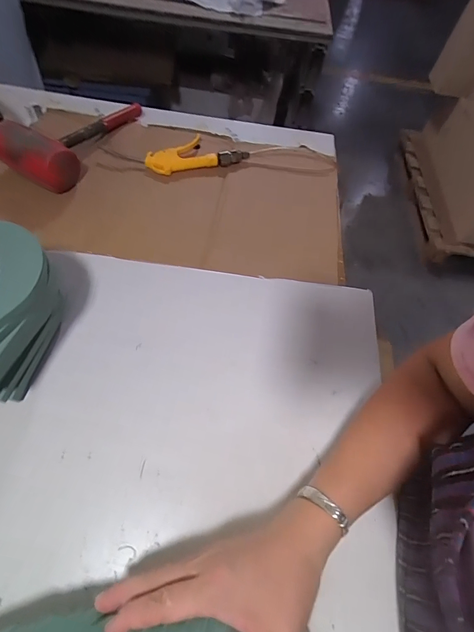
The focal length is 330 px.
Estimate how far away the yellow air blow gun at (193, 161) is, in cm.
63.6
